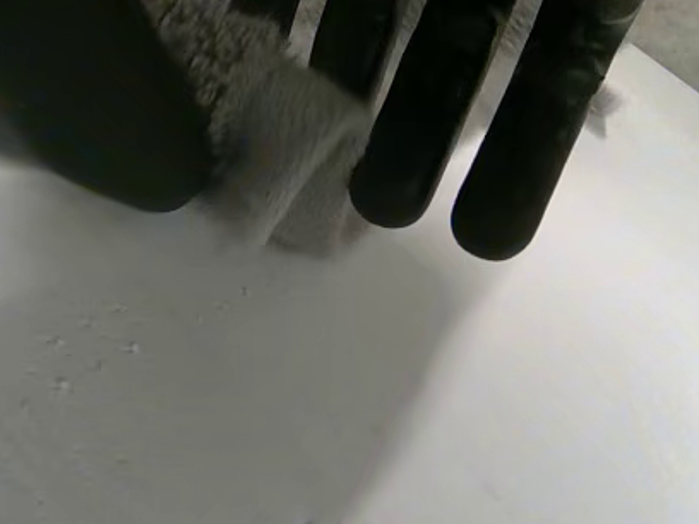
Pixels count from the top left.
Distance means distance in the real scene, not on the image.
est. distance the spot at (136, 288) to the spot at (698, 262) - 217 mm.
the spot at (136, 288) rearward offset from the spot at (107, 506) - 28 mm.
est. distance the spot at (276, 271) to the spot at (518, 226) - 49 mm.
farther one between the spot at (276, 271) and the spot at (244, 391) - The spot at (276, 271).
